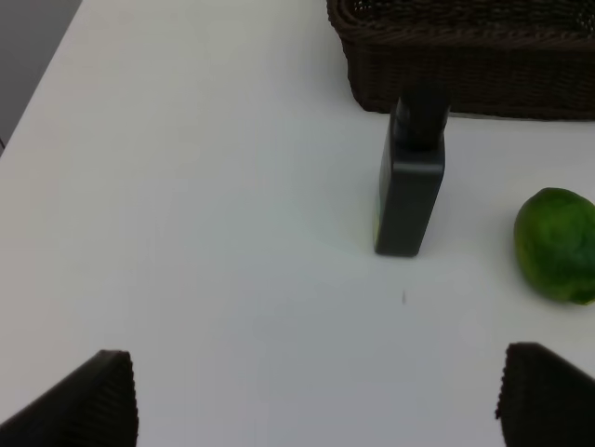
> Checking: how far is the dark green pump bottle at [409, 191] from my camera right now in meters?
0.361
> Quick one: lateral offset from the jaws to the dark green pump bottle at [409, 191] in meters? Positive means left.
-0.067
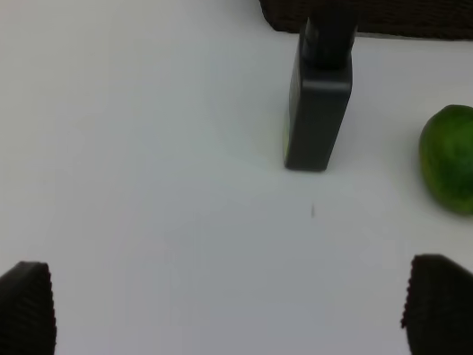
> Checking: how far is the green fruit from my camera right now in meters?
0.381
> Quick one: lateral offset from the jaws to the pump bottle in meters? Count left as positive.
-0.066
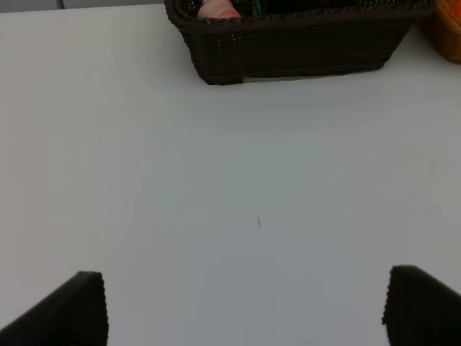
> Checking: how far is the dark basket at [287, 50] from my camera right now in meters?
0.488
> Quick one: lateral offset from the jaws to the dark basket at [287, 50] in meters? Positive means left.
-0.059
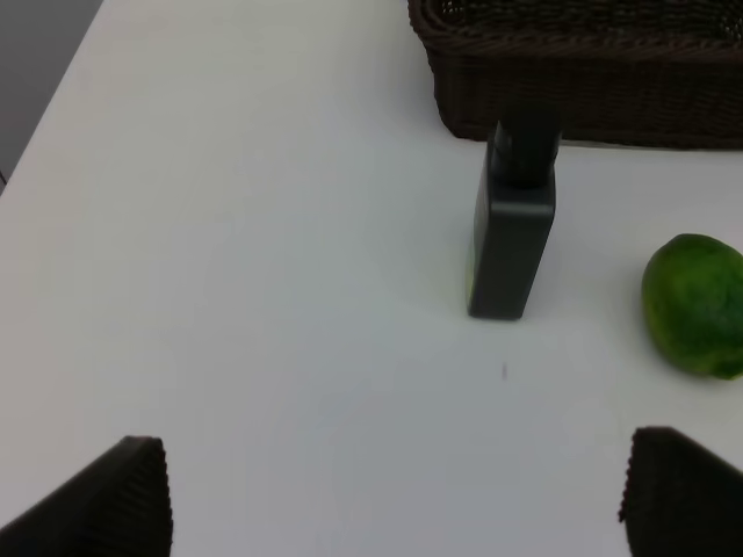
> Checking: how far is the dark brown basket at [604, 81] from my camera right now in meters?
0.462
> Quick one: lateral offset from the jaws to the dark brown basket in meters? Use signs: + is left.
-0.147
